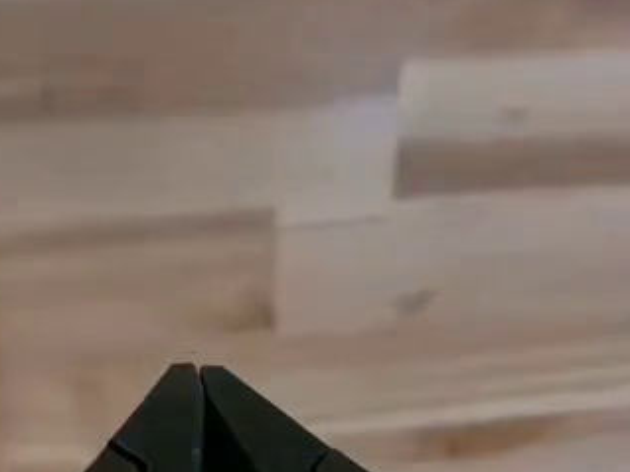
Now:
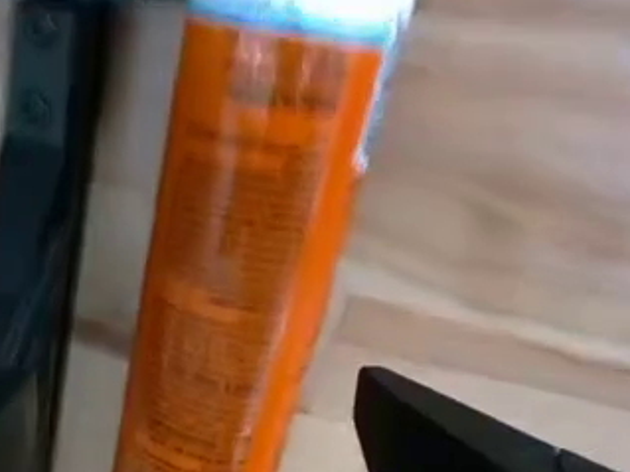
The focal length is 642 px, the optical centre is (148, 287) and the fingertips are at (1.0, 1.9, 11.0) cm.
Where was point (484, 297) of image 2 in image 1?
[103, 434]
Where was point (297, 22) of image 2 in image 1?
out of view
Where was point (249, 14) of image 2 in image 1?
out of view
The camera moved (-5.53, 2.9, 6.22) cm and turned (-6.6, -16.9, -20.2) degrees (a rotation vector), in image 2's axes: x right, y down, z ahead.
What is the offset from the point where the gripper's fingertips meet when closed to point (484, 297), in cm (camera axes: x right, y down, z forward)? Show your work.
Same point in image 1: (103, 434)
Lens distortion: small
With the camera's turn undone = (103, 434) rotated by (6.6, 16.9, 20.2) degrees = (255, 369)
Parallax in x = 255 - 484 = -229 px
Pixels from centre = 255 - 148 = 107 px
Depth = (focal length * move right - pixels from centre * move ahead) / parallax = (642 * (-5.53) - 107 * 6.22) / (-229) = (-3550.26 - 665.54) / (-229) = -4215.8 / (-229) = 18.4 cm
Right of the camera = (x - centre x) * depth / focal length = (484 - 148) * 18.4 / 642 = 9.6 cm
Down from the camera = (y - centre y) * depth / focal length = (297 - 287) * 18.4 / 642 = 0.3 cm
Offset = (right, down, depth) - fingertips = (9.6, 0.3, 18.4) - (1.0, 1.9, 11.0) = (8.6, -1.6, 7.4) cm
Is that point where the fingertips would close? no
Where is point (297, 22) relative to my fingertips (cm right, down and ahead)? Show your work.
Same point in image 1: out of view, so can't triangulate
Depth ~ 12.4 cm
Right of the camera = (x - centre x) * depth / focal length = (297 - 148) * 12.4 / 642 = 2.9 cm
Down from the camera = (y - centre y) * depth / focal length = (22 - 287) * 12.4 / 642 = -5.1 cm
Offset = (right, down, depth) - fingertips = (2.9, -5.1, 12.4) - (1.0, 1.9, 11.0) = (1.9, -7.0, 1.4) cm
Is that point where the fingertips would close? no
